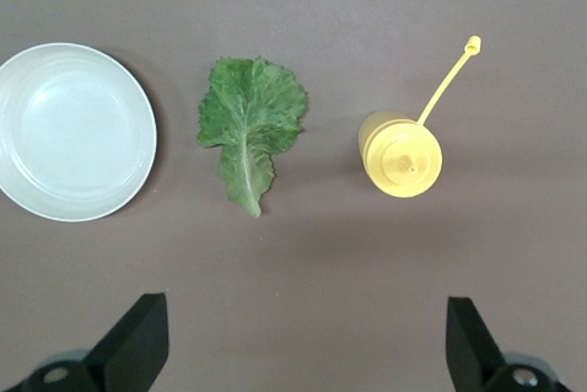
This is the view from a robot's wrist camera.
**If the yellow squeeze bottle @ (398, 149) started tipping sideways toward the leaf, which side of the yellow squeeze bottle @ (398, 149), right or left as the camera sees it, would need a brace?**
left

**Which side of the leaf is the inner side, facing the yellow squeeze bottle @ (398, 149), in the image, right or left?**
right

